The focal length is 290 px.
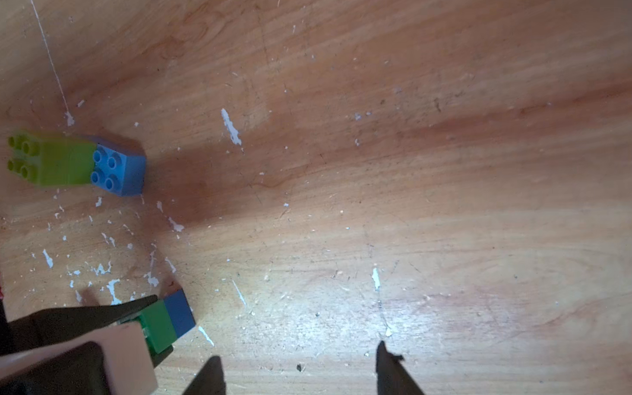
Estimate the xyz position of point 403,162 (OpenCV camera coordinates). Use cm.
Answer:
(4.0, -1.5, 13.6)

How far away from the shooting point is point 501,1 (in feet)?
0.367

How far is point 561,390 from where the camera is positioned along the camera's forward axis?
0.135 metres

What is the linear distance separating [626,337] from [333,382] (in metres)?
0.139

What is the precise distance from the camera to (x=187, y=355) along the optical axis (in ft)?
0.738

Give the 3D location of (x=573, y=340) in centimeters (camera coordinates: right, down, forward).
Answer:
(11.0, 5.8, 12.9)

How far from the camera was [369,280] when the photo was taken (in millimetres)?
155

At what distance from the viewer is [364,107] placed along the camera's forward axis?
0.136 metres

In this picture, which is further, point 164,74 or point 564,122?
point 164,74

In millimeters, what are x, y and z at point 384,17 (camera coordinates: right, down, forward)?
(28, -70, 126)

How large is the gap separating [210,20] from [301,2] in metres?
0.052

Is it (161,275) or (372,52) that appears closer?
(372,52)

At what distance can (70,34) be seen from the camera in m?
0.190

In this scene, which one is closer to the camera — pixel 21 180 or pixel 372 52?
pixel 372 52

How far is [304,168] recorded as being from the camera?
0.153 metres

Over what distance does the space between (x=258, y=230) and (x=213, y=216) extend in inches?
1.30

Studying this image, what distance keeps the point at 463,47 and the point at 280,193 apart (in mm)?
103

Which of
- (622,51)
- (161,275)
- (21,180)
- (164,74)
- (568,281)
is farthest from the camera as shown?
(21,180)

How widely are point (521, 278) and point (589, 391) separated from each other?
0.182ft

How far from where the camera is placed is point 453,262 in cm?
13.8

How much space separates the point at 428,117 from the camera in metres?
0.128

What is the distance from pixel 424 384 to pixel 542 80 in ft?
0.474

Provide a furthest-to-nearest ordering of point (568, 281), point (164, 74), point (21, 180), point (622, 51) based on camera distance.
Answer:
point (21, 180) → point (164, 74) → point (568, 281) → point (622, 51)
